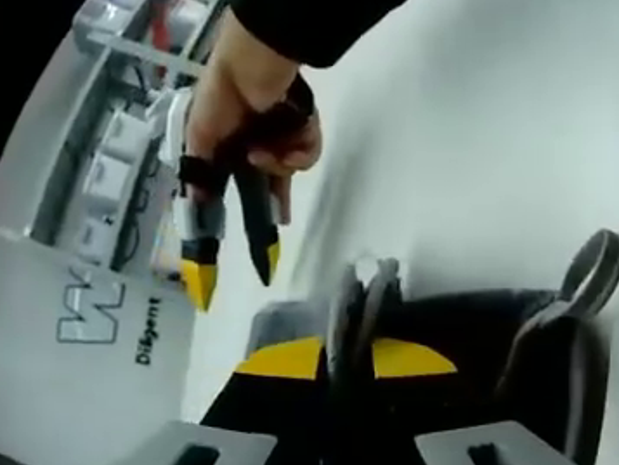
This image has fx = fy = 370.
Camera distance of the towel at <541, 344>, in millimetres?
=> Approx. 99 mm
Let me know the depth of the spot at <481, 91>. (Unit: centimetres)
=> Approx. 16.9 cm
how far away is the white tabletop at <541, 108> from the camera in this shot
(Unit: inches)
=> Approx. 5.0 in
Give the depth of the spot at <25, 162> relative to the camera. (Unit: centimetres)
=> Approx. 228.5 cm
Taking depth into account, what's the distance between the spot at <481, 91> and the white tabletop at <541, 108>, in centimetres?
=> Approx. 4.8 cm
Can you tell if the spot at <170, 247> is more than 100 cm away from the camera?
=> Yep
